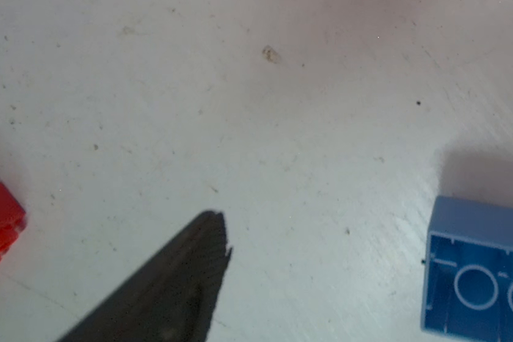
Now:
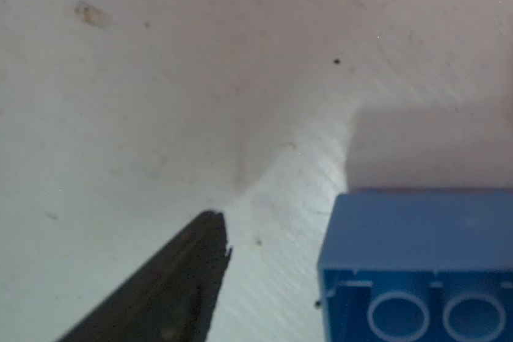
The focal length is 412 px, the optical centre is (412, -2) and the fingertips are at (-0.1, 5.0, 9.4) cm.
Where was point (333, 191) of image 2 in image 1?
[407, 198]
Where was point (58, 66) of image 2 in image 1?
[244, 86]
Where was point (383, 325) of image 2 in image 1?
[464, 292]
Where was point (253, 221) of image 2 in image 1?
[347, 213]
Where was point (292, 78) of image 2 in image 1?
[387, 111]
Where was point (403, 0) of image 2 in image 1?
[466, 67]
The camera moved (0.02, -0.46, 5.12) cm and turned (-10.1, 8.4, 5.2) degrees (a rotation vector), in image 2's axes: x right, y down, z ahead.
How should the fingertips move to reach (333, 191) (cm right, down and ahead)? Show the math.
Match in image 1: (407, 198)
Lens distortion: small
Without the rotation = (407, 198) rotated by (10.1, -8.4, -5.2) degrees = (362, 118)
Parallax in y = 118 − 191 = -73 px
Pixels from centre = 118 − (-2) = 120 px
Depth = (focal length × move down − pixels from centre × move ahead) ÷ parallax = (412 × (-0.46) − 120 × 5.12) ÷ (-73) = (-189.52 − 614.4) ÷ (-73) = -803.92 ÷ (-73) = 11.0 cm
Right of the camera ≈ -2.1 cm
Down from the camera ≈ 4.8 cm
Offset = (right, down, depth) − fingertips = (-2.1, 4.8, 11.0) − (-0.1, 5.0, 9.4) = (-2.0, -0.2, 1.6) cm
Between the fingers? no
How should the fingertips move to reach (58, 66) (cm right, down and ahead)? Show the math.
Match in image 1: (244, 86)
Lens distortion: small
Without the rotation = (244, 86) rotated by (10.1, -8.4, -5.2) degrees = (180, 34)
Parallax in x = 180 − 58 = 122 px
Pixels from centre = 180 − 412 = -232 px
Depth = (focal length × move right − pixels from centre × move ahead) ÷ parallax = (412 × 0.02 − (-232) × 5.12) ÷ 122 = (8.24 − (-1187.84)) ÷ 122 = 1196.08 ÷ 122 = 9.8 cm
Right of the camera = (x − centre x) × depth ÷ focal length = (58 − 412) × 9.8 ÷ 412 = -8.4 cm
Down from the camera = (y − centre y) × depth ÷ focal length = (66 − (-2)) × 9.8 ÷ 412 = 1.6 cm
Offset = (right, down, depth) − fingertips = (-8.4, 1.6, 9.8) − (-0.1, 5.0, 9.4) = (-8.3, -3.4, 0.4) cm
Between the fingers? no
